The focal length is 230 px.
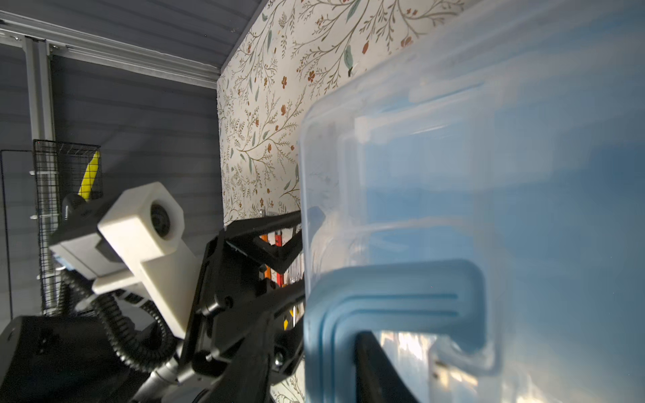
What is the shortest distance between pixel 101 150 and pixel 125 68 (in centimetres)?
21.2

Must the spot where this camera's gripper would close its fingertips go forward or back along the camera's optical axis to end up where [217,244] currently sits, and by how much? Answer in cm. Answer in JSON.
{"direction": "forward", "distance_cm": 9.1}

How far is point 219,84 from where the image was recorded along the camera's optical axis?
2.118 feet

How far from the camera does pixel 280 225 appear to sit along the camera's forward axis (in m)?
0.179

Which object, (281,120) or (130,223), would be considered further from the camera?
(281,120)

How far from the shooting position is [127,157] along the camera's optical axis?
59.3 cm

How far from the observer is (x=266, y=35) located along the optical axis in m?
0.397

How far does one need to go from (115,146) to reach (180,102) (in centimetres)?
20.1

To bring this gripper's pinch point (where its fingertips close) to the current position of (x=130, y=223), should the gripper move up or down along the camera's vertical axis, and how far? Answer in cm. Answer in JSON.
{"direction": "up", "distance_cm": 3.8}

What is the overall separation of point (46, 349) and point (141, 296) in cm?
5.3

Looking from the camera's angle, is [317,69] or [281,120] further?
[281,120]

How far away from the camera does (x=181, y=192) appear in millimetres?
669

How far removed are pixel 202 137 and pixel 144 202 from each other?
0.658 metres

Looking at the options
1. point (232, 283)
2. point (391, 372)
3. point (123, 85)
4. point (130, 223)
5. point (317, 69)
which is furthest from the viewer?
point (123, 85)

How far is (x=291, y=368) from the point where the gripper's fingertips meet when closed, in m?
0.076

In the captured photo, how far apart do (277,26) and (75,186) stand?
1.855ft

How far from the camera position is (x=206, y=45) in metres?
0.586

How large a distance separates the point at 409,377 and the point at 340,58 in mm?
286

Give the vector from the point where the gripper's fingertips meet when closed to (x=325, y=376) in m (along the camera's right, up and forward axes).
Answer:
(0.006, -0.004, -0.021)

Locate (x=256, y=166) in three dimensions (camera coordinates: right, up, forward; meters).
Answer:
(-0.113, 0.058, 0.467)

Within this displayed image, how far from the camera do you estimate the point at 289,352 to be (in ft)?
0.481

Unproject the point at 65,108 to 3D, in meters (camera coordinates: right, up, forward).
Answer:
(-0.571, 0.192, 0.525)

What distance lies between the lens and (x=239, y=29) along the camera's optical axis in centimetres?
53.4

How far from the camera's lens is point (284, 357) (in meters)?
0.145

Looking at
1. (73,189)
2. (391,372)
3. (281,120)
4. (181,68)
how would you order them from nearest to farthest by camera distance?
(391,372), (281,120), (73,189), (181,68)

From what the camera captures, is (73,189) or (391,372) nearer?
(391,372)

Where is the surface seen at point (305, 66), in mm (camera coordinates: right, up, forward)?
(-7, 168, 312)
